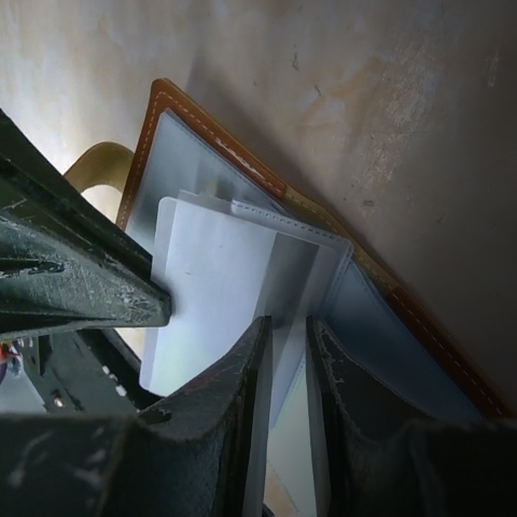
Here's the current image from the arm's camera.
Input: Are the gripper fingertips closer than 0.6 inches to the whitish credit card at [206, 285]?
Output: nope
